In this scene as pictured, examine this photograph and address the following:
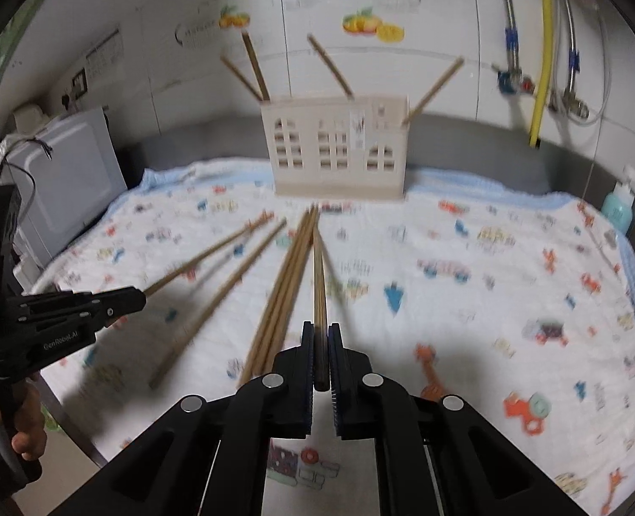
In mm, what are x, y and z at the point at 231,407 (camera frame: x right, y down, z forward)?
(-25, 44, 65)

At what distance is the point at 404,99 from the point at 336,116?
10.1cm

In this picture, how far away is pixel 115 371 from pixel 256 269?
17.8 centimetres

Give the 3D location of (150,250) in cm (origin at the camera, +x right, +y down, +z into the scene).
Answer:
(-23.0, -1.2, 30.7)

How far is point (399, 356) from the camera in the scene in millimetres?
175

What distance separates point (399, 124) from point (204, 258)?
0.283 m

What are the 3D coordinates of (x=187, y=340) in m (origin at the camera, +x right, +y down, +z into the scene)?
(-0.111, 0.070, 0.196)

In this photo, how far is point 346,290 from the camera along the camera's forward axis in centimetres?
23.0

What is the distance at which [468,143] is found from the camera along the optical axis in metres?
0.367

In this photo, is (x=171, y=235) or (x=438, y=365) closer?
(x=438, y=365)

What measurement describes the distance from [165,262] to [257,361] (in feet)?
0.624

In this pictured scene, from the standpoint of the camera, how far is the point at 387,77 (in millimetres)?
350

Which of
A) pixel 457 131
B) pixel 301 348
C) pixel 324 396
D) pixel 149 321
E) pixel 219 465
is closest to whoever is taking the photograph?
pixel 219 465

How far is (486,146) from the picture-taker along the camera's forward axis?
359 mm

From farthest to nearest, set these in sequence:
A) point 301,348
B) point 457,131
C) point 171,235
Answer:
point 457,131 → point 171,235 → point 301,348

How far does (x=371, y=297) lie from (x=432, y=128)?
0.331 meters

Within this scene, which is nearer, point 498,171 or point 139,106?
point 498,171

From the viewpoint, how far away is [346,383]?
0.082m

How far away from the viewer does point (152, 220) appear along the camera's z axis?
376 millimetres

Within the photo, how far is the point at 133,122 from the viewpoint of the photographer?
1.535 feet

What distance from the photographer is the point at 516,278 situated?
0.217 m

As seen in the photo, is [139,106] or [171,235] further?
[139,106]

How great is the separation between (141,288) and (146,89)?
490mm
